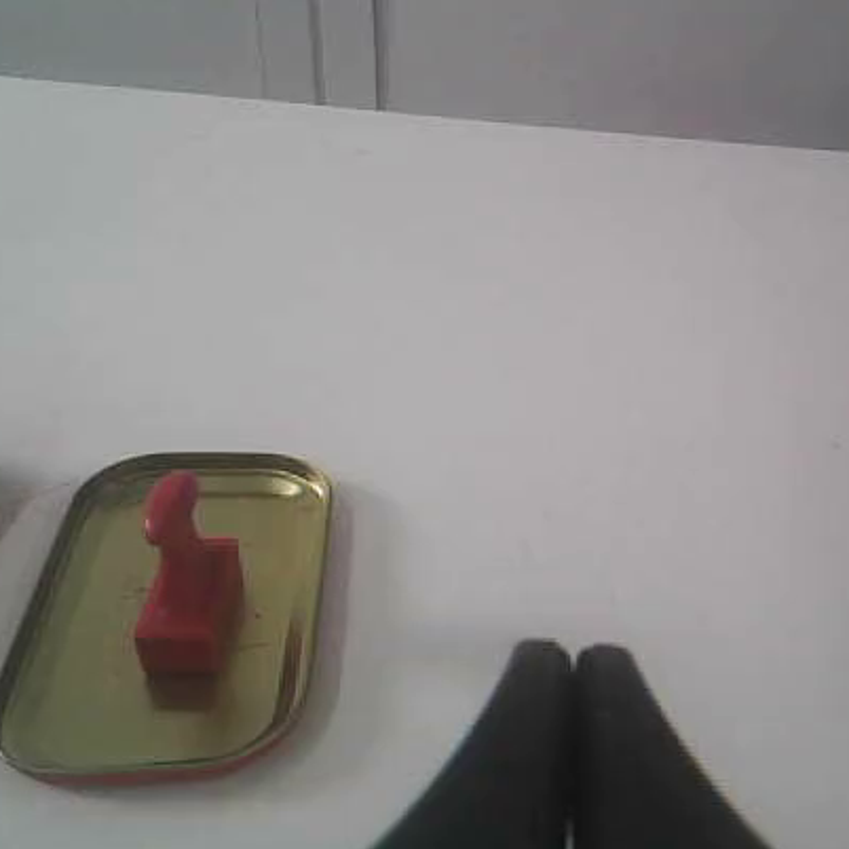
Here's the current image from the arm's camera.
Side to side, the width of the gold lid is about 9 centimeters.
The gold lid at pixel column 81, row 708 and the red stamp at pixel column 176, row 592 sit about 4 centimeters from each other.
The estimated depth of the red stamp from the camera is 32 centimeters.
